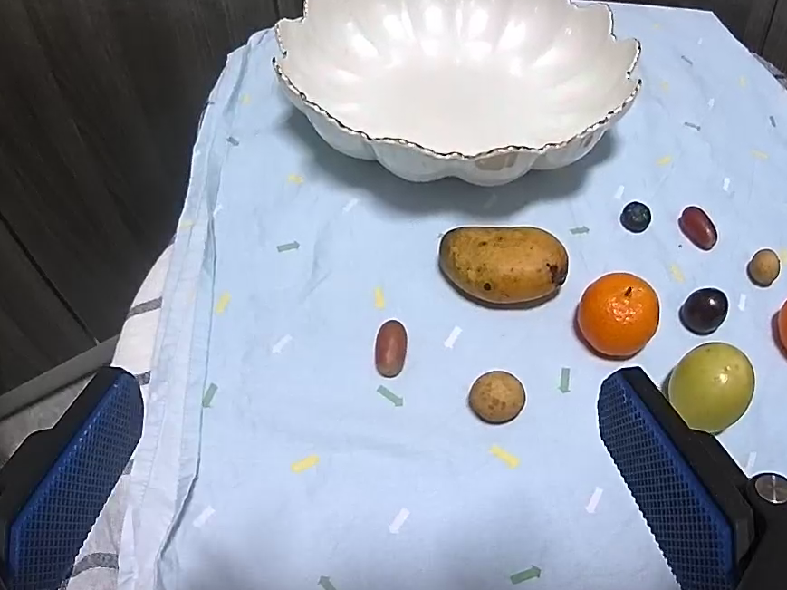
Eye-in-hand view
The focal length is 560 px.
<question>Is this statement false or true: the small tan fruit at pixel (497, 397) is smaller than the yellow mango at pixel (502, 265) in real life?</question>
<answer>True</answer>
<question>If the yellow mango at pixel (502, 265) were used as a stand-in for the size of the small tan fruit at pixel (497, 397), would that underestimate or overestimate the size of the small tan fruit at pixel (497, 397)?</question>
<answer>Overestimate</answer>
